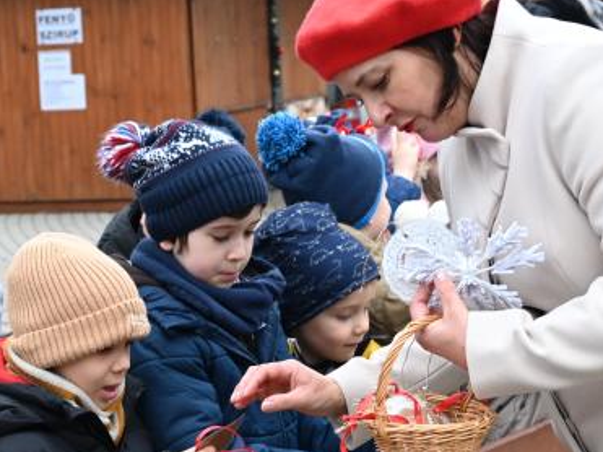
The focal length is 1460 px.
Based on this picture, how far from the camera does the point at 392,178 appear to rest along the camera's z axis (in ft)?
20.7

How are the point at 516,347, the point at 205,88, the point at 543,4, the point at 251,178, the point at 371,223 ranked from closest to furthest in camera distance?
the point at 516,347 → the point at 251,178 → the point at 371,223 → the point at 543,4 → the point at 205,88

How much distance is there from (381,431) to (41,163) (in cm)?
1339

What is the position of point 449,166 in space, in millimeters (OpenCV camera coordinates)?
(277, -111, 2745)

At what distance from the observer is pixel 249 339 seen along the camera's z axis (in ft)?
11.4

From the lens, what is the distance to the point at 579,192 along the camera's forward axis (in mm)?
2409

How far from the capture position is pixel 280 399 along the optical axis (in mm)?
2817

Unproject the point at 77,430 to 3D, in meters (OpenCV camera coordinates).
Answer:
(-0.46, 0.42, 3.00)

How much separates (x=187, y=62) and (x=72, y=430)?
41.1 feet

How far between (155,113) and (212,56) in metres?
0.98

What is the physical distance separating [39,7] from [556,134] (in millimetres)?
13930

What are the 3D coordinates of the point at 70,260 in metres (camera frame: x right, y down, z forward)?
(-0.49, 0.07, 3.07)

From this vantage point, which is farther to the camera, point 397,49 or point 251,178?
point 251,178

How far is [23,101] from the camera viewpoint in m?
15.9

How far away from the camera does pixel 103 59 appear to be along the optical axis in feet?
51.2

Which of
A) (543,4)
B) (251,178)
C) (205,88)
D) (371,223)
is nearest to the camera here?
(251,178)

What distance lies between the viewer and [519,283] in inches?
101

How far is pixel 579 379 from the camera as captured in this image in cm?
236

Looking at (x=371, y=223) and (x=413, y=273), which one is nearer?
(x=413, y=273)

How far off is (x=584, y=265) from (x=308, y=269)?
1535mm

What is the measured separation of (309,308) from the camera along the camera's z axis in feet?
13.0

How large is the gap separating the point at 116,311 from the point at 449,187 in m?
0.75

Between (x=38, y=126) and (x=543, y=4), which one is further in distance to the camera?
(x=38, y=126)
